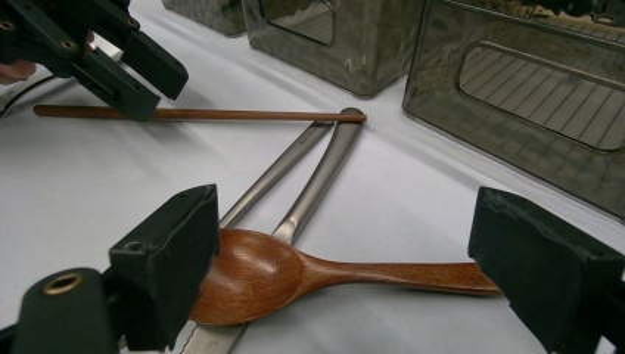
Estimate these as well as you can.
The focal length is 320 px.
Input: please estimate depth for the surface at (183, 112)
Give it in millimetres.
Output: 232
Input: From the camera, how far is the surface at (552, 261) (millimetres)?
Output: 66
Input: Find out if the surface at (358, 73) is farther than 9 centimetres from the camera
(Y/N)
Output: Y
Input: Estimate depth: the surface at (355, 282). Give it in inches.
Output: 5.2
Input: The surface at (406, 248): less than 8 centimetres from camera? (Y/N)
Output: N
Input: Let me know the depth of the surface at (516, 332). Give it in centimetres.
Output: 12.5
